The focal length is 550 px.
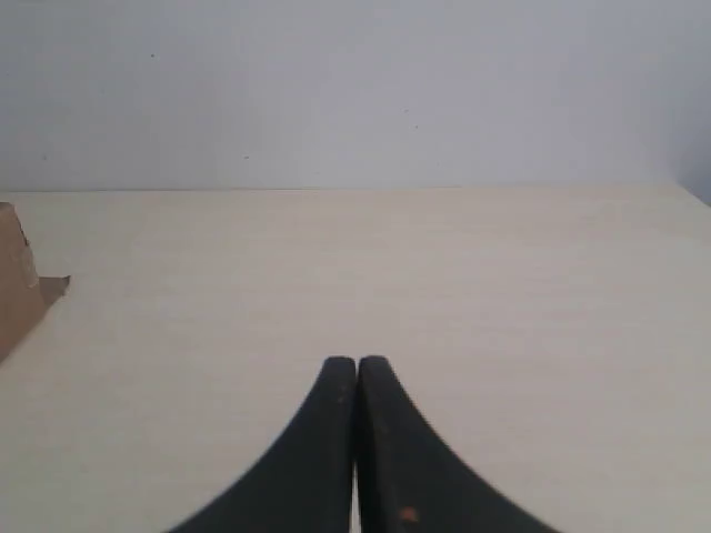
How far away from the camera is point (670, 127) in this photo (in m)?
0.67

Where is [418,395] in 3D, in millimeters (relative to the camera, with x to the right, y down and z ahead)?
(46, 108, 393)

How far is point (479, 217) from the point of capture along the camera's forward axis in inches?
25.38

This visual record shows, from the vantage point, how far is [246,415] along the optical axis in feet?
1.24

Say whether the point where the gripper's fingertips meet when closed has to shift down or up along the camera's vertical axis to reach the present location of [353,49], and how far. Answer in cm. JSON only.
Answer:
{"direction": "up", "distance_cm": 25.2}

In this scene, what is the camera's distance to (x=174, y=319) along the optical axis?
0.47 metres

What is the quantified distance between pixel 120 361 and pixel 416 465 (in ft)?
1.32

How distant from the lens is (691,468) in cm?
34.2

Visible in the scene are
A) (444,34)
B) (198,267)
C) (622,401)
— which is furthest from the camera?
(444,34)

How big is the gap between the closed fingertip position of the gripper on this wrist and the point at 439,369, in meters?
0.31

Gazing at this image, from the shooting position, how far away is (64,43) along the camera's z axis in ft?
2.02

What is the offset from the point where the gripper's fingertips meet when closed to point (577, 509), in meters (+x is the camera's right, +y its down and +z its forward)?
(0.128, 0.120, 0.197)

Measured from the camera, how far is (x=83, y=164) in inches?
27.27

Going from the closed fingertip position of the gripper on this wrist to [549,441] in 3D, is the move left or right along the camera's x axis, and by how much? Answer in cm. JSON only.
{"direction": "right", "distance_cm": 12.7}

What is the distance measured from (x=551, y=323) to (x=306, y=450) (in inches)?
16.80

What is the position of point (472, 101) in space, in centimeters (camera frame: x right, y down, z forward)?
(14.0, -17.0, 65.1)

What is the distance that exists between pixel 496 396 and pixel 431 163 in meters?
0.37

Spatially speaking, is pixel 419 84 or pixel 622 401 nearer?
pixel 622 401

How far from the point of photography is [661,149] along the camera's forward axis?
27.04 inches

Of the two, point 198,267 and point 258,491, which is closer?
point 258,491

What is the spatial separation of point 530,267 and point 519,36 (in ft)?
0.86

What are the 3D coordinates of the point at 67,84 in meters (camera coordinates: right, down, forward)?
(-0.331, -0.185, 0.639)

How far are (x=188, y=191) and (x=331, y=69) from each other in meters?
0.24

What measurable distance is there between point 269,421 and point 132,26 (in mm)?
466

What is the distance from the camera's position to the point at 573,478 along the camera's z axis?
0.34 meters

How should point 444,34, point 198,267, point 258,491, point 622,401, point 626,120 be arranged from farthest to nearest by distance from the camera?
point 626,120 > point 444,34 > point 198,267 > point 622,401 > point 258,491

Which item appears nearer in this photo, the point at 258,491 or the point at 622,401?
the point at 258,491
